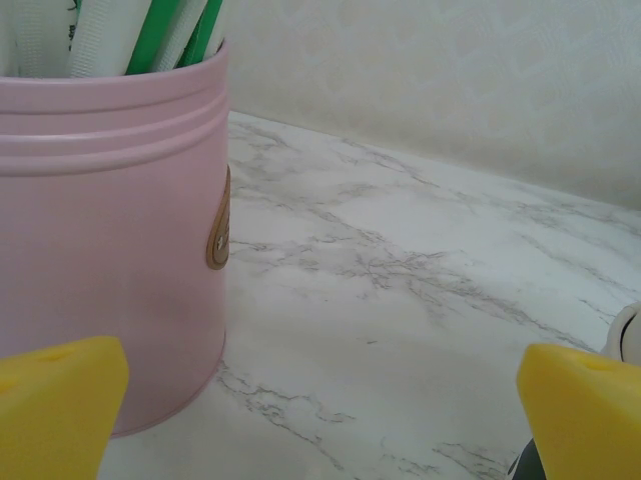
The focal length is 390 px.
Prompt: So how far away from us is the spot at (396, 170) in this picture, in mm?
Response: 417 millimeters

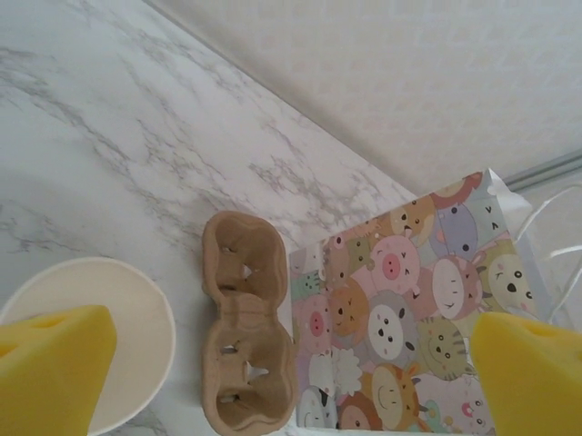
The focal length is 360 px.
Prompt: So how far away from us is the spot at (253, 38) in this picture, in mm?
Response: 536 millimeters

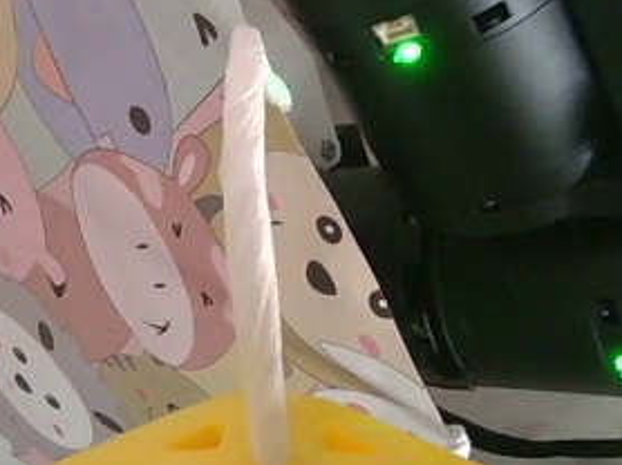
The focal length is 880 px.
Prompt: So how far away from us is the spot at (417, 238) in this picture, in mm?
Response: 193 millimeters

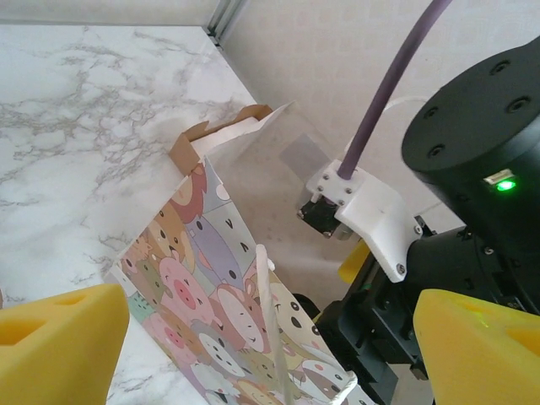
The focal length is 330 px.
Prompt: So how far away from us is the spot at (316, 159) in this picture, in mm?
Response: 271 millimeters

